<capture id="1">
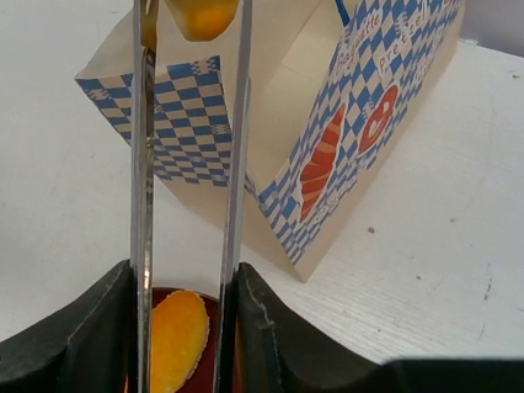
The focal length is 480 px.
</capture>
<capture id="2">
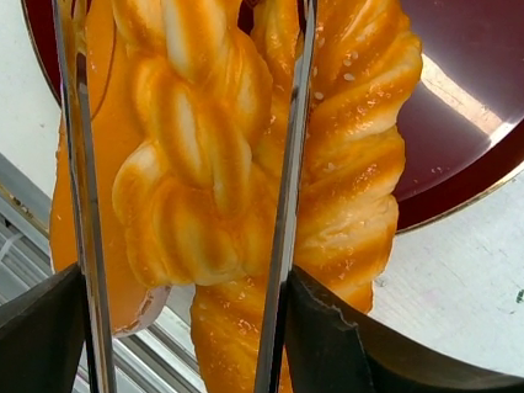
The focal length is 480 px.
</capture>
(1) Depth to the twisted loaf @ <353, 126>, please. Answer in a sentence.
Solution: That's 21.0 cm.
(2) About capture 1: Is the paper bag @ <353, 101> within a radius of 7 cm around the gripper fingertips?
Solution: No
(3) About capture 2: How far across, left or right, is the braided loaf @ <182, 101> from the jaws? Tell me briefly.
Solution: 0.4 cm left, more or less.
